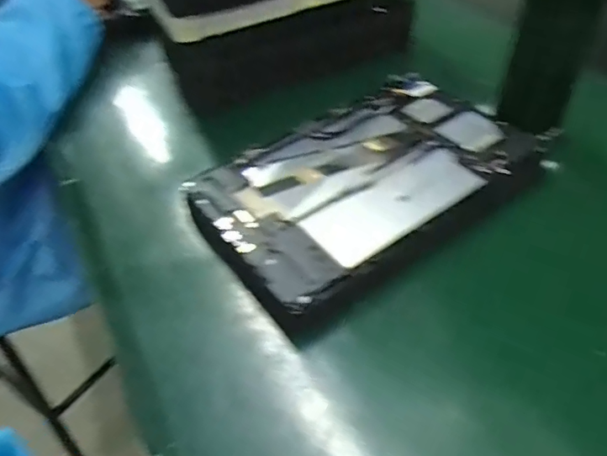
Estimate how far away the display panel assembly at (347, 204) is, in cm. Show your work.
Opposite edges: (276, 322), (558, 130)
Actual size ~ 26.4 cm
Size in the image = sqrt((558 - 276)**2 + (322 - 130)**2) = 341 px
Focal length ~ 510 px
Distance = focal length * actual size / size in the image = 510 * 26.4 / 341 = 39.5 cm
